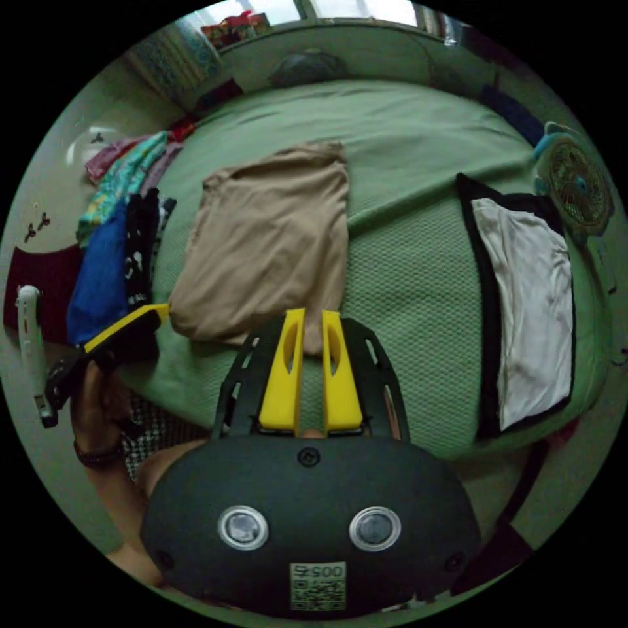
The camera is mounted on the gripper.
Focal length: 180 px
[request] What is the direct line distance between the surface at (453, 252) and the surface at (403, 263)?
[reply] Approx. 7.9 centimeters
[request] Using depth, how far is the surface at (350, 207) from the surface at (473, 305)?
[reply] Approx. 22.2 centimeters
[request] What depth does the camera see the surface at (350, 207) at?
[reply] Approx. 24.2 centimeters
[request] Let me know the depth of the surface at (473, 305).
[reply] Approx. 18.6 centimeters
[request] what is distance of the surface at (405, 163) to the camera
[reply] Approx. 24.6 centimeters
